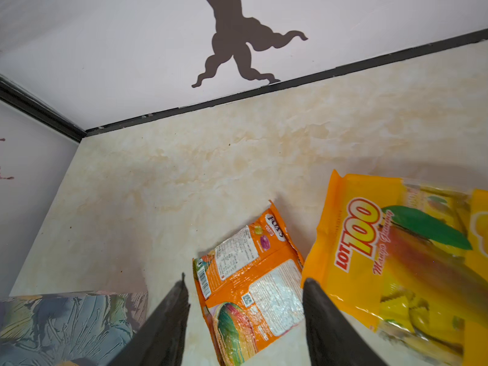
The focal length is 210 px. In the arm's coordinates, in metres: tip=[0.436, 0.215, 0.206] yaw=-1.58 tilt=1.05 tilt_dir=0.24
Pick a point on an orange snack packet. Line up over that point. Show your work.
Orange snack packet: at (238, 253)
Where the gripper would land: (304, 297)
Offset right in the picture ≈ -0.073 m
Offset up in the picture ≈ 0.048 m
Picture right, in the arm's axes = (cos(yaw), sin(yaw)) = (cos(-1.58), sin(-1.58)) = (-0.009, -1.000)
Picture up, in the arm's axes = (-sin(yaw), cos(yaw)) = (1.000, -0.009)
Move = offset right × picture right + offset up × picture up = -0.073 × (-0.009, -1.000) + 0.048 × (1.000, -0.009) = (0.049, 0.073) m
Goal = tip + move = (0.436, 0.215) + (0.049, 0.073) = (0.485, 0.288) m
Distance to move = √(0.049² + 0.073²) = 0.088 m
Lined up before the move (within 0.02 m)? 0.088 ≥ 0.02, so no
